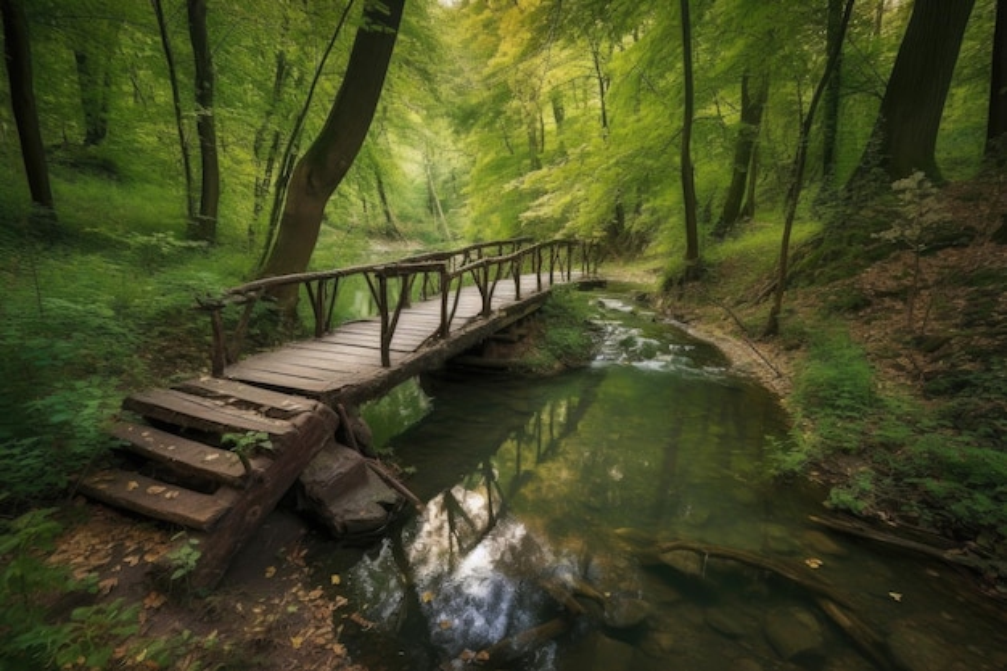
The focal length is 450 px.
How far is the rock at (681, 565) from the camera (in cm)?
381.8
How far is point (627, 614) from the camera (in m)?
3.297
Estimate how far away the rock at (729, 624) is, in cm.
320.7
